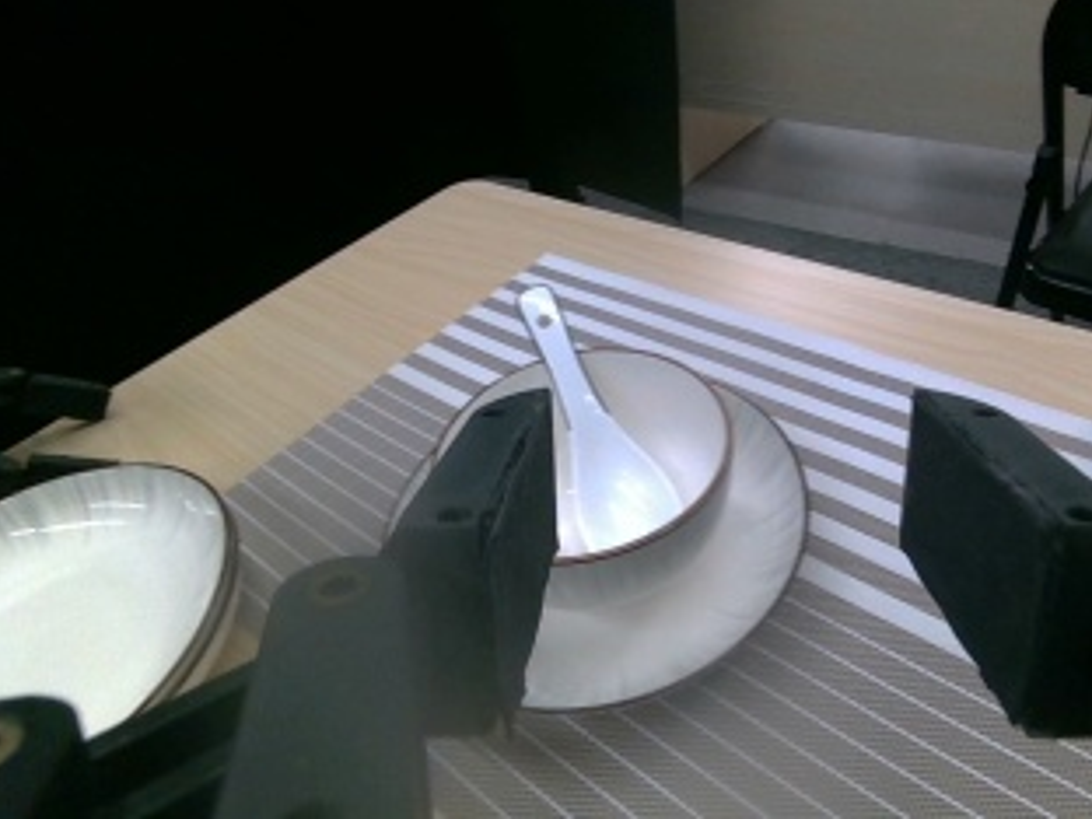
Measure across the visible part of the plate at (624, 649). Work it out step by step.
Actual size ≈ 14.0 cm
Opposite edges: (576, 707), (787, 445)
Size in pixels = √((787 − 576)² + (707 − 445)²) = 336 px
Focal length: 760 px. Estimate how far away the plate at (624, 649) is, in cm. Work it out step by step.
Depth = focal length × actual size / size in pixels = 760 × 14.0 / 336 = 31.7 cm
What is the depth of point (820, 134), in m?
2.151
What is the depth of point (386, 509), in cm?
38.2
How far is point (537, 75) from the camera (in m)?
1.566
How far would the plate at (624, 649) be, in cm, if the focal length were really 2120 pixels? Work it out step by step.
Depth = focal length × actual size / size in pixels = 2120 × 14.0 / 336 = 88.3 cm
